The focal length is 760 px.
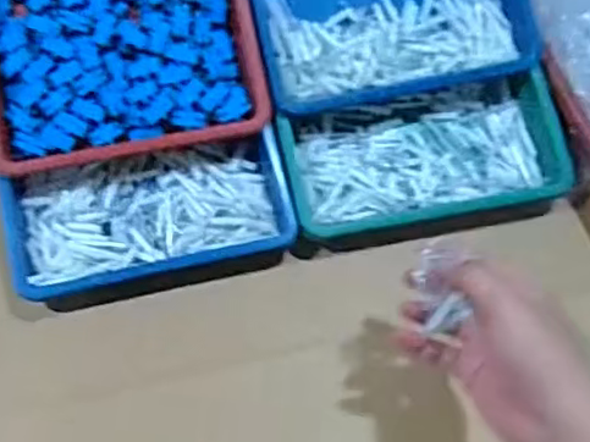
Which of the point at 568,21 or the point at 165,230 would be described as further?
the point at 568,21

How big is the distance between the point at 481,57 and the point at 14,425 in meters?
0.511

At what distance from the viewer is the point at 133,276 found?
622 mm

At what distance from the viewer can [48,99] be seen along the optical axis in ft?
2.113

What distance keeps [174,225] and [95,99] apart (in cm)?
13.0

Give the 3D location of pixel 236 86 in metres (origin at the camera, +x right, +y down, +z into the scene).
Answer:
(-0.053, -0.119, 0.669)

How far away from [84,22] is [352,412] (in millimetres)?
401

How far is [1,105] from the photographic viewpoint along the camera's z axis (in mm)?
629

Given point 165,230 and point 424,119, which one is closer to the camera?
point 165,230

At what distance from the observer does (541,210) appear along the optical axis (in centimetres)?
70.1

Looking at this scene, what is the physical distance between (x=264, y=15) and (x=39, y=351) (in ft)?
1.162

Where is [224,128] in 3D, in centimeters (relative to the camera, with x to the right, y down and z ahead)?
(-6.3, -8.0, 66.0)

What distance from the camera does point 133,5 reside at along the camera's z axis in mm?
663

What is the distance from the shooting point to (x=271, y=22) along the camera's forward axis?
68.7cm

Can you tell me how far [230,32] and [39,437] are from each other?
1.249 feet

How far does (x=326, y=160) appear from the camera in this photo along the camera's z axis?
0.683 meters

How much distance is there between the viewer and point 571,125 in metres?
0.704

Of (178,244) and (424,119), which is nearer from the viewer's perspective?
(178,244)

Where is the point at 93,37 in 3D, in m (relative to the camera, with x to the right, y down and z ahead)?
(-0.178, -0.162, 0.656)

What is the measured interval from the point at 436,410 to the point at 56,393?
30.3 centimetres

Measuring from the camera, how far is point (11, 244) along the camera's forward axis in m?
0.619
